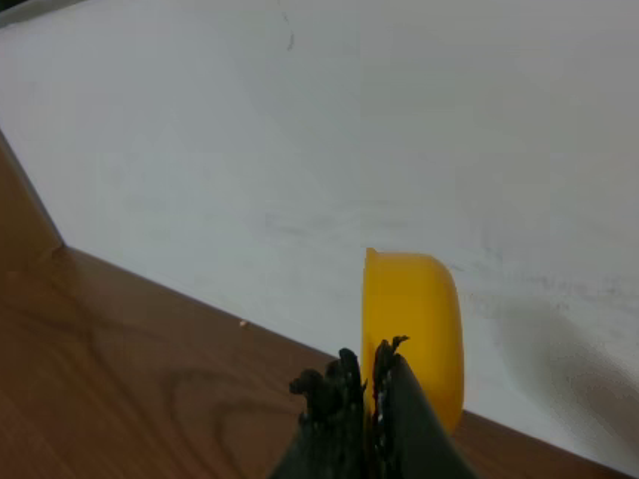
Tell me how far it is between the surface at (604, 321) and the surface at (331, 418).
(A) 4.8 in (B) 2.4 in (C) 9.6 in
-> (C) 9.6 in
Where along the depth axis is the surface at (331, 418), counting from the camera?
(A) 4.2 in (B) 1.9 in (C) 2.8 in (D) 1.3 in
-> (C) 2.8 in
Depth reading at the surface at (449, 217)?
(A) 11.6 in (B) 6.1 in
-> (A) 11.6 in
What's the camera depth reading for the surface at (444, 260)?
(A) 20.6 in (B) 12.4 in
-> (B) 12.4 in
